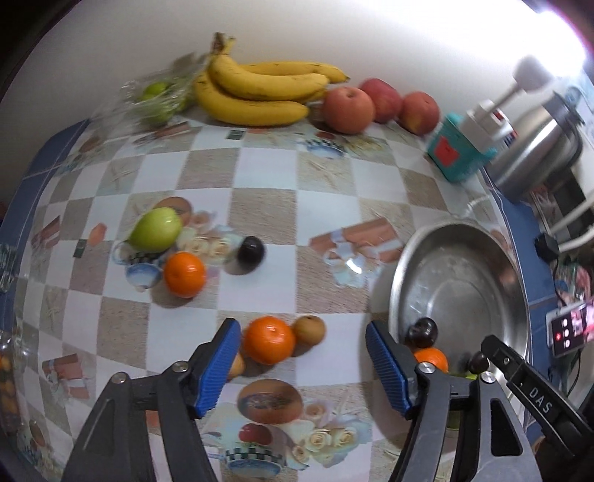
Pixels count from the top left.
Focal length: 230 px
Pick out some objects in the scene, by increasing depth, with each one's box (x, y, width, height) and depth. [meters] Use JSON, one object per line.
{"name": "red apple", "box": [238, 423, 34, 23], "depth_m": 0.145}
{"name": "small brown fruit", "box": [227, 353, 18, 27], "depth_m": 0.149}
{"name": "small brown fruit", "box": [292, 315, 34, 31], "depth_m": 0.163}
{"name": "green pear", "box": [127, 207, 56, 46], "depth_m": 0.168}
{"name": "yellow banana", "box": [209, 38, 120, 63], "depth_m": 0.217}
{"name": "metal bowl", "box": [389, 219, 140, 155], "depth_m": 0.223}
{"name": "yellow banana", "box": [193, 71, 116, 55], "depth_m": 0.239}
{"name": "red apple", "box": [322, 86, 53, 48], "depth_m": 0.241}
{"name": "yellow banana", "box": [239, 61, 110, 22], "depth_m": 0.249}
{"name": "red apple", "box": [360, 78, 42, 45], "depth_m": 0.266}
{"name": "red apple", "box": [399, 92, 41, 43], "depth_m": 0.277}

